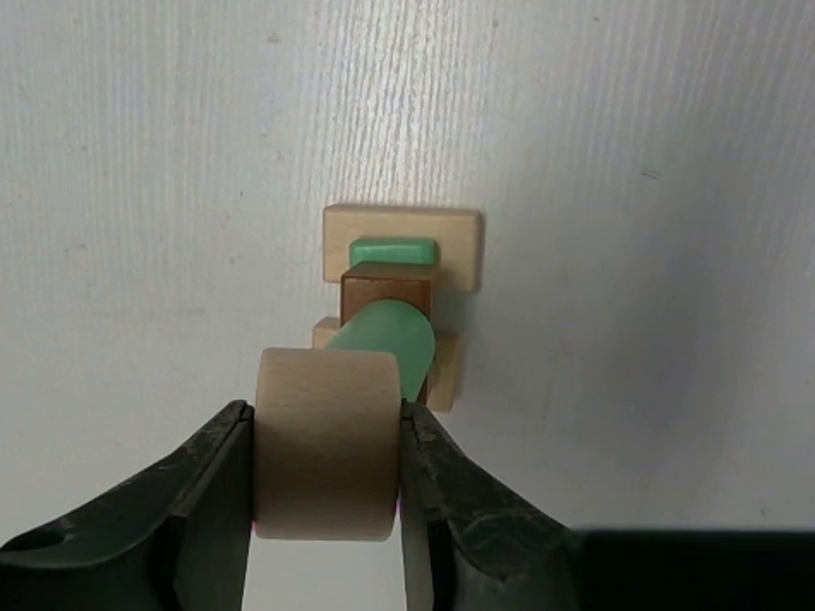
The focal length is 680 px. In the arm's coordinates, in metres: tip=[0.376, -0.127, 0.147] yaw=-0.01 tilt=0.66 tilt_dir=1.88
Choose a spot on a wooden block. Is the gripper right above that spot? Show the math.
Wooden block: at (326, 496)
Where the gripper would land: (328, 418)
Gap right in the image ≈ 0.004 m
Gap up in the image ≈ -0.010 m
Image right, in the arm's axes = (cos(yaw), sin(yaw)) = (cos(-0.01), sin(-0.01)) = (1.000, -0.010)
Image up, in the arm's axes = (-sin(yaw), cos(yaw)) = (0.010, 1.000)
Move = gap right · image right + gap up · image up = 0.004 · (1.000, -0.010) + (-0.010) · (0.010, 1.000) = (0.004, -0.010) m
New position = tip + move = (0.376, -0.127) + (0.004, -0.010) = (0.380, -0.137) m
Length of the move = √(0.004² + (-0.010)²) = 0.011 m
Lined up (within 0.02 m)? 0.011 < 0.02, so yes
